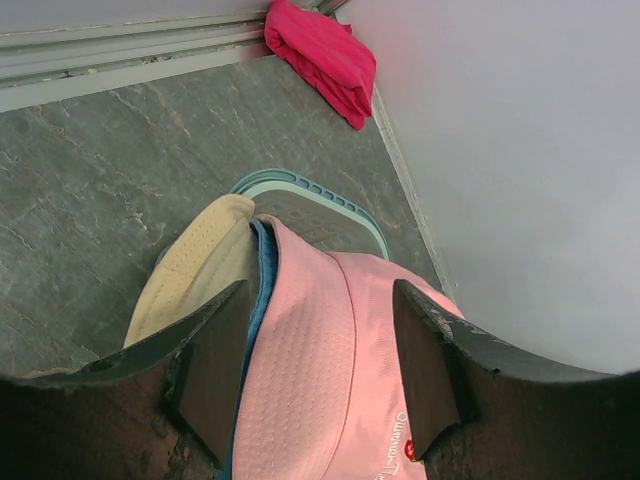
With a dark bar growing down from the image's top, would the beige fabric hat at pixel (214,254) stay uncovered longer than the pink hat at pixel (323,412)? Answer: no
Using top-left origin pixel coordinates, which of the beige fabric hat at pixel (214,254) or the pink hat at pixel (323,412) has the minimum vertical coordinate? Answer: the beige fabric hat
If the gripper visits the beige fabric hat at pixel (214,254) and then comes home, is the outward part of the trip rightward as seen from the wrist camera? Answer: no
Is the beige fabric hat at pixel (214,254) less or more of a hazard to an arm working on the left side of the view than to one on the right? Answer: more
